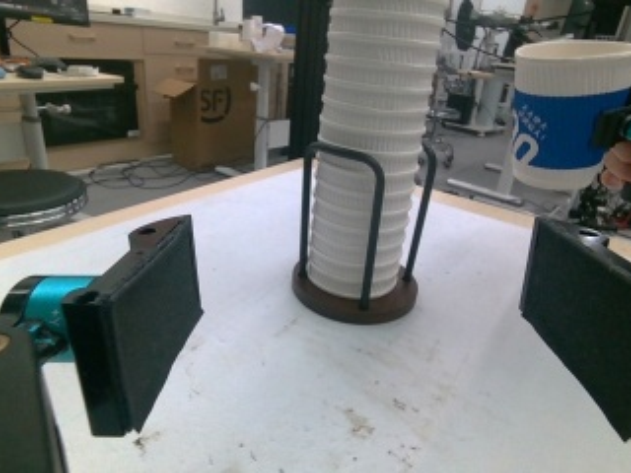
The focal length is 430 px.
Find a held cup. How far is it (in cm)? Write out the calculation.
Position in the image: (568, 109)
Edges: (570, 192), (581, 40)
Apparent size = √((581 − 570)² + (192 − 40)²) = 152 px
True size ≈ 11.1 cm
Depth = focal length × true size ÷ apparent size = 430 × 11.1 ÷ 152 = 31.4 cm
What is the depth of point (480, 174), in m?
3.198
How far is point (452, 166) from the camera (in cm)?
331.7
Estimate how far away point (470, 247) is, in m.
0.477
